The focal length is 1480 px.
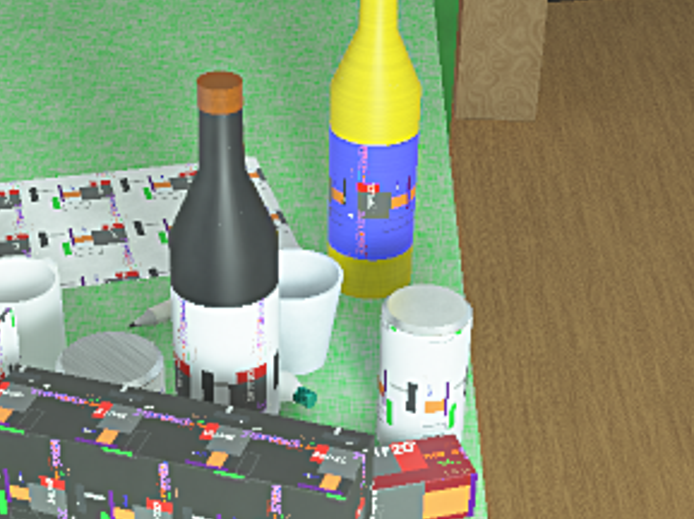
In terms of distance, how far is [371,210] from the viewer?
126.0cm

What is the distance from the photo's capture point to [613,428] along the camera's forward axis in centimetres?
247.6

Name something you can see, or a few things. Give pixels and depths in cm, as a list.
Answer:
- cup (306, 315): 116.5 cm
- bottle (373, 142): 122.8 cm
- can (423, 364): 105.9 cm

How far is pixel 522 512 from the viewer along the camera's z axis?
228.6cm

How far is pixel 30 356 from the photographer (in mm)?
1161

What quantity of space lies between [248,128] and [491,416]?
3.451 ft

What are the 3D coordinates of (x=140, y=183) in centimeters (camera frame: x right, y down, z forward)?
(-20.5, -7.5, 147.9)

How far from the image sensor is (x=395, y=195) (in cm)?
125.9

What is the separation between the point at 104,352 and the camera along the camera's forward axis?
3.393 ft

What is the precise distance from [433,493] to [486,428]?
1.45 meters

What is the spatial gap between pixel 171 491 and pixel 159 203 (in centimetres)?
60.6

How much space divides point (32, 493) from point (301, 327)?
31.8 centimetres

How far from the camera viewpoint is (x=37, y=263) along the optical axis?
1190 mm

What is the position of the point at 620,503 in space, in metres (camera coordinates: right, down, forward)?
(0.431, 0.383, 2.311)

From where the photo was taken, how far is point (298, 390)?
1.16 meters
